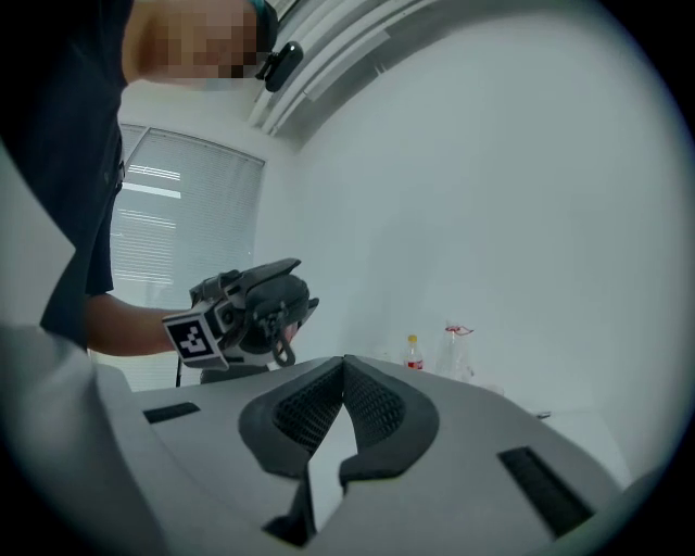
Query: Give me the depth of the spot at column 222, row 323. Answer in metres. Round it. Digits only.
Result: 0.15
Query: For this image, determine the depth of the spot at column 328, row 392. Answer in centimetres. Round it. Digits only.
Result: 8
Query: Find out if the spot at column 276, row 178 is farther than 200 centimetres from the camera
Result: no
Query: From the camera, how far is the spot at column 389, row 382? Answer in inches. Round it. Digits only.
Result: 3
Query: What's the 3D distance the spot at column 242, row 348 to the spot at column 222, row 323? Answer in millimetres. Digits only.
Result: 37
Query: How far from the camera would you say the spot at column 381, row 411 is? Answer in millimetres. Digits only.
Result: 66
